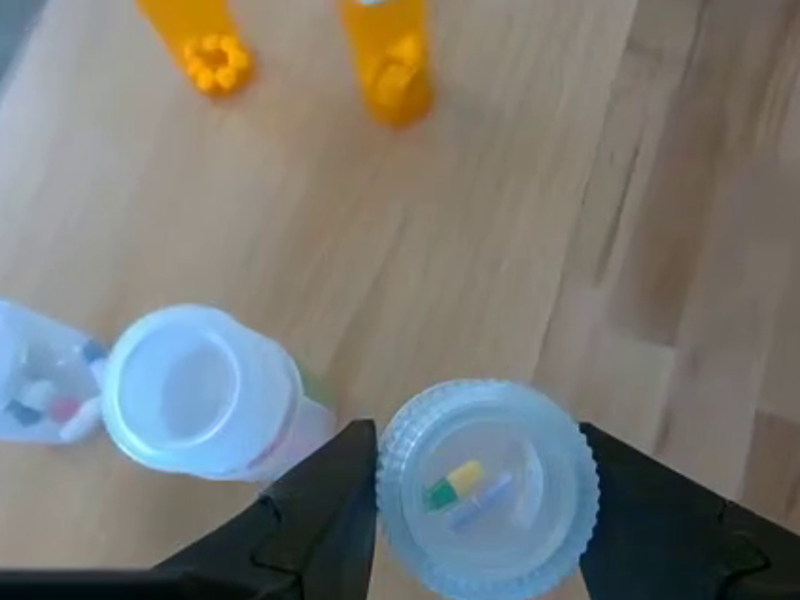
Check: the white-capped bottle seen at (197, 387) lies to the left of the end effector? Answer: yes
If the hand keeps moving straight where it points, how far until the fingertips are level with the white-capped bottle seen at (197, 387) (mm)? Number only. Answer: 10
